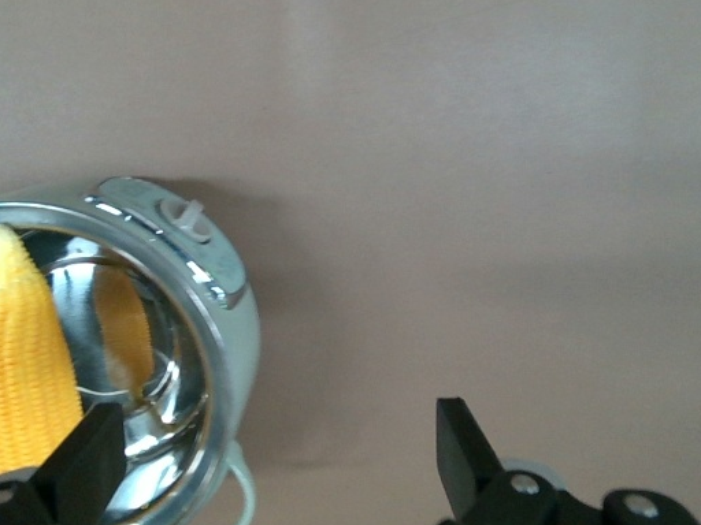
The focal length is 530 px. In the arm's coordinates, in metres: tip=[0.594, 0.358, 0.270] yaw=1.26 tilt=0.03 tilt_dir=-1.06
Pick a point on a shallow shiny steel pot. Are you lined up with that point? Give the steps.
Shallow shiny steel pot: pixel (121, 223)
Where the gripper would land: (308, 243)
Gap right in the image ≈ -0.100 m
Gap up in the image ≈ 0.038 m
Image right, in the arm's axes = (cos(yaw), sin(yaw)) = (cos(1.26), sin(1.26)) = (0.306, 0.952)
Image up, in the arm's axes = (-sin(yaw), cos(yaw)) = (-0.952, 0.306)
Move = gap right * image right + gap up * image up = -0.100 * (0.306, 0.952) + 0.038 * (-0.952, 0.306) = (-0.067, -0.084) m
New position = tip + move = (0.594, 0.358) + (-0.067, -0.084) = (0.527, 0.274) m
Distance to move = sqrt((-0.067)^2 + (-0.084)^2) = 0.107 m
Lined up (within 0.02 m)? 0.107 >= 0.02, so no
